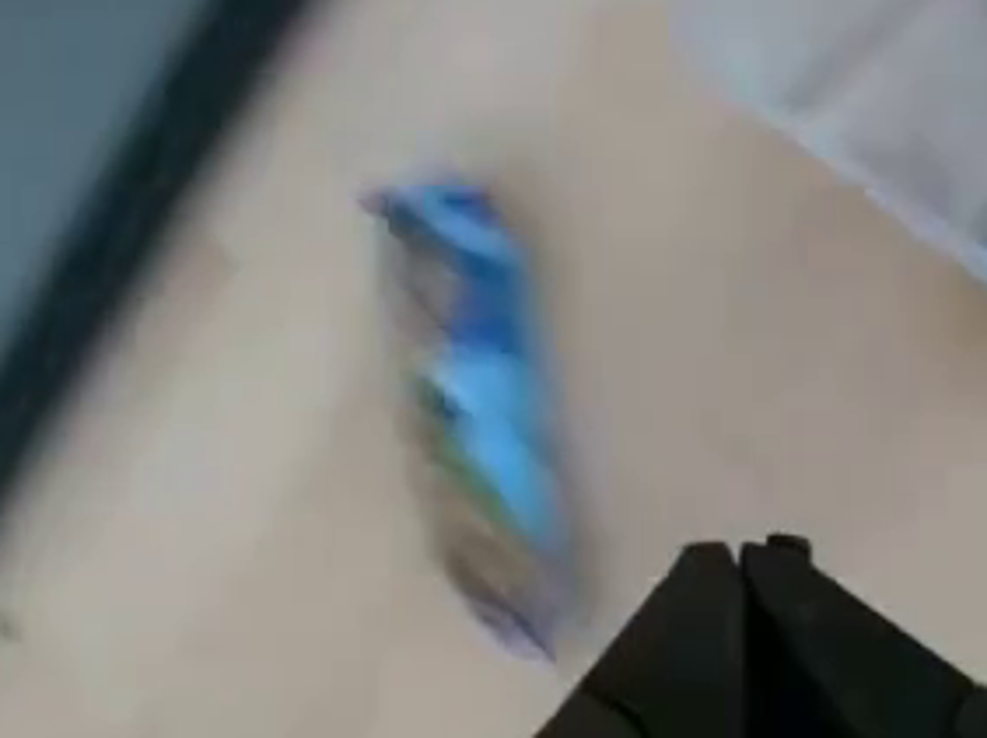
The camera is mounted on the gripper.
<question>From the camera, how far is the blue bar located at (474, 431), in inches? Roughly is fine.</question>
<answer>12 inches</answer>
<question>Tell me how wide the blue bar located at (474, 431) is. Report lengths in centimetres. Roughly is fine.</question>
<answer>4 centimetres</answer>
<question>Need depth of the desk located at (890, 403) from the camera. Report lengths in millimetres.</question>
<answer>291 millimetres</answer>
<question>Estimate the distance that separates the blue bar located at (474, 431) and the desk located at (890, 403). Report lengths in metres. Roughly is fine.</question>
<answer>0.11 metres</answer>
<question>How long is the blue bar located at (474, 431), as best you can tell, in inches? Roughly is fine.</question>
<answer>5 inches</answer>
